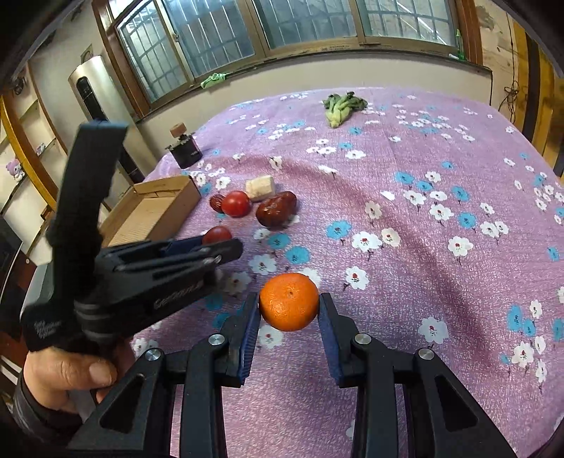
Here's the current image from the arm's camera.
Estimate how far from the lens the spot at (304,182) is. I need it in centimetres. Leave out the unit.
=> 25.4
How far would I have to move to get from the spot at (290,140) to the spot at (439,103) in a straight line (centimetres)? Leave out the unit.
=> 40.7
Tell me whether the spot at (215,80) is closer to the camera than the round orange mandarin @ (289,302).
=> No.
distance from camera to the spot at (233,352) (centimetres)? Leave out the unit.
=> 7.3
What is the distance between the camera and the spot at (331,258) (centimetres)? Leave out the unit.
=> 18.3
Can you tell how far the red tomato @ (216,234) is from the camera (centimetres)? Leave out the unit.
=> 18.5
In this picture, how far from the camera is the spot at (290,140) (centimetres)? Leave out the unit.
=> 34.3
